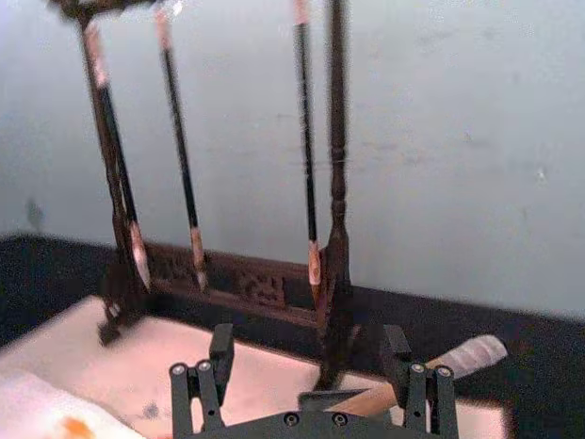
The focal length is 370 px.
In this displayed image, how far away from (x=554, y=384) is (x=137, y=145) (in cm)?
59.5

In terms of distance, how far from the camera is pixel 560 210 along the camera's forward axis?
1.197ft

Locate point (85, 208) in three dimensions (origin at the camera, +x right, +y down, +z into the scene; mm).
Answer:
(-391, -20, 694)

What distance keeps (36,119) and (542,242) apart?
80.5 cm

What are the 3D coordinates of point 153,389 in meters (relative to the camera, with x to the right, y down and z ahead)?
(-0.129, 0.158, 0.342)

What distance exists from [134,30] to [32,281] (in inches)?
16.29

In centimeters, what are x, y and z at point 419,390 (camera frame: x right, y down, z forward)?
(4.4, 5.9, 12.7)

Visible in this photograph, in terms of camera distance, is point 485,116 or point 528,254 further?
point 528,254

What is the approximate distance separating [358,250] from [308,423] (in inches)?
15.18

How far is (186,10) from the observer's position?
18.27 inches

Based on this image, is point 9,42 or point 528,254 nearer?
point 528,254

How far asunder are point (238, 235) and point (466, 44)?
1.214 feet

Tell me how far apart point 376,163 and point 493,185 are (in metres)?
0.123

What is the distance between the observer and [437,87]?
1.222ft

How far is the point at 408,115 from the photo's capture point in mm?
394

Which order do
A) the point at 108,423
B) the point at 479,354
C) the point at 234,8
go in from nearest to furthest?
the point at 479,354 < the point at 108,423 < the point at 234,8

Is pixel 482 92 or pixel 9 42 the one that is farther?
pixel 9 42

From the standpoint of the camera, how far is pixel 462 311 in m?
0.415

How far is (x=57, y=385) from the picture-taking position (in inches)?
14.04

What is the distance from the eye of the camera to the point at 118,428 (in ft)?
0.959

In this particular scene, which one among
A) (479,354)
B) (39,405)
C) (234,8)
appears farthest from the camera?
(234,8)

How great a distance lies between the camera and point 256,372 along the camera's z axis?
1.151ft

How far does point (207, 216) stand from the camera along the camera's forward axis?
566mm
